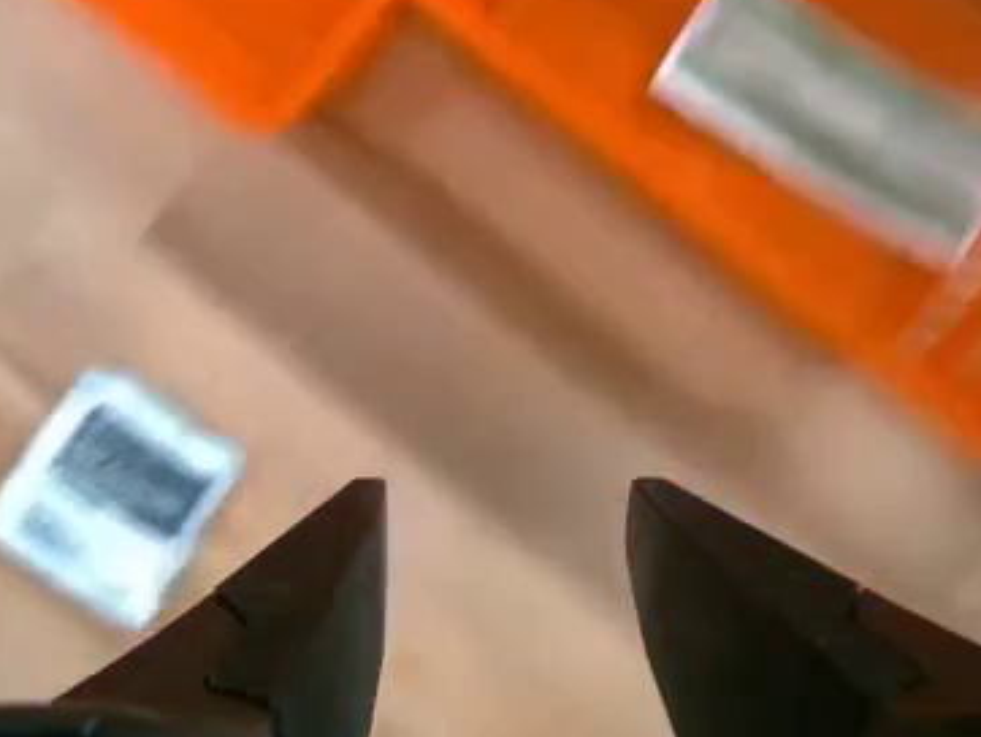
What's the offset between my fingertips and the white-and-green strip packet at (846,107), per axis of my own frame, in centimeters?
Right: 8.8 cm / up: 3.9 cm / forward: 12.5 cm
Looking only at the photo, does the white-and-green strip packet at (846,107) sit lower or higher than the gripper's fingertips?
Higher
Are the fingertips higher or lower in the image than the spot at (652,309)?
Lower
